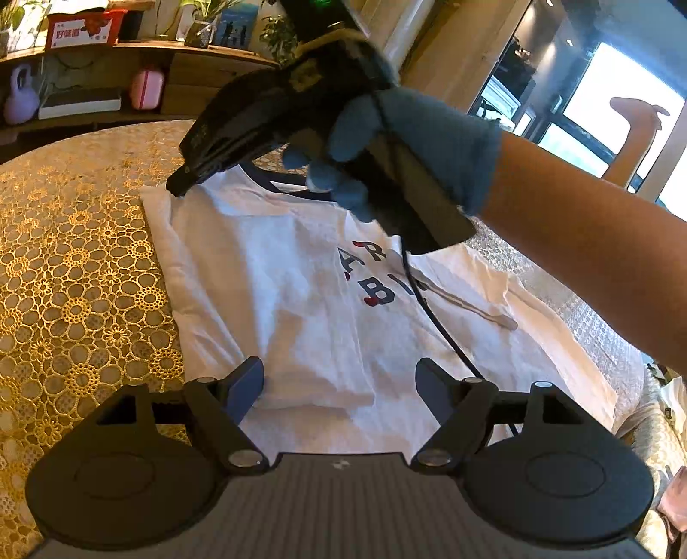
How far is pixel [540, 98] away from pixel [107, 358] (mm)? ~3345 millimeters
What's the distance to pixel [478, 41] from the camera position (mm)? ~1188 millimeters
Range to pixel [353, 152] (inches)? ~5.9 inches
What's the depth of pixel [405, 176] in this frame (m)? ~0.151 meters
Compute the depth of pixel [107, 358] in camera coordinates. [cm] ~13.2 centimeters
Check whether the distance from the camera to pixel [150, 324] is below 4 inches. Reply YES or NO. NO
